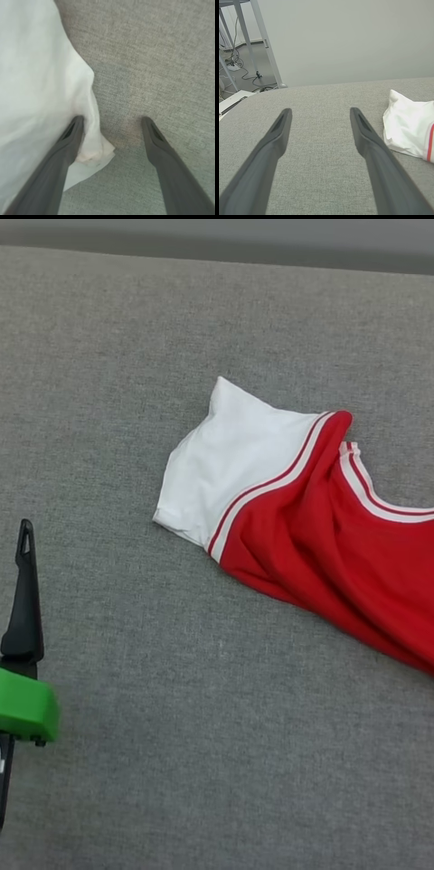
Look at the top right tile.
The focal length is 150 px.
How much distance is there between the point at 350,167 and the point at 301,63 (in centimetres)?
49.0

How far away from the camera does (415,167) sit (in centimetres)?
18.2

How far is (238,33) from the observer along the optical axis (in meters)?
2.251

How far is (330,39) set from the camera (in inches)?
20.16

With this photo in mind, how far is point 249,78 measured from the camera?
51.46 inches

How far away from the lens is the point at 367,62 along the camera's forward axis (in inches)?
21.61

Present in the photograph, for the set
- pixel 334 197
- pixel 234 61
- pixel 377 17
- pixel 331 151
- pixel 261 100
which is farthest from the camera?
pixel 234 61

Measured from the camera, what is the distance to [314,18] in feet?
1.559

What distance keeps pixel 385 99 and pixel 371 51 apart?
0.976 ft

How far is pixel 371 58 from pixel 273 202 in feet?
1.722

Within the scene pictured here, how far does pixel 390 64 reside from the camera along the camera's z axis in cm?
54.6

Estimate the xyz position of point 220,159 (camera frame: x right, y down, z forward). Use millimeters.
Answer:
(-172, 84, 222)

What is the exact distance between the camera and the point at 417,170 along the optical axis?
0.179m

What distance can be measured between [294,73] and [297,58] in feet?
0.235

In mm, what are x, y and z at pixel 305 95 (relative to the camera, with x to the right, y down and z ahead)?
(-50, -28, 344)

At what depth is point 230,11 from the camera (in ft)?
6.580

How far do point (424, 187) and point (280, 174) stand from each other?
0.555ft

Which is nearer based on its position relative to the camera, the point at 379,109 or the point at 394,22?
the point at 379,109

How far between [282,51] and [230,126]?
0.381 m

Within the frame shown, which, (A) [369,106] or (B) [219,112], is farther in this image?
(B) [219,112]

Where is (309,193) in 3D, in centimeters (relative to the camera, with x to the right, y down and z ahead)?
(-2.0, 10.0, 17.0)

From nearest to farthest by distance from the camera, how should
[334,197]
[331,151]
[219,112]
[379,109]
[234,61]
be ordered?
[334,197], [331,151], [379,109], [219,112], [234,61]
